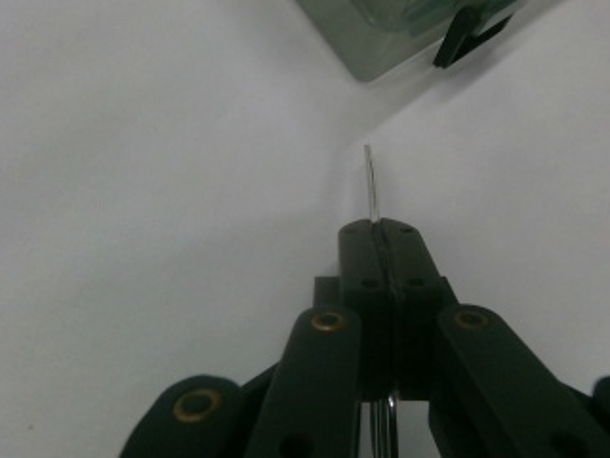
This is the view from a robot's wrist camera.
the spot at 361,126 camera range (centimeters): 12.6
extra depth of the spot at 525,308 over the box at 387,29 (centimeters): 2.5
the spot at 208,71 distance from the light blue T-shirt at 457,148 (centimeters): not in view
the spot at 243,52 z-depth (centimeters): 12.7
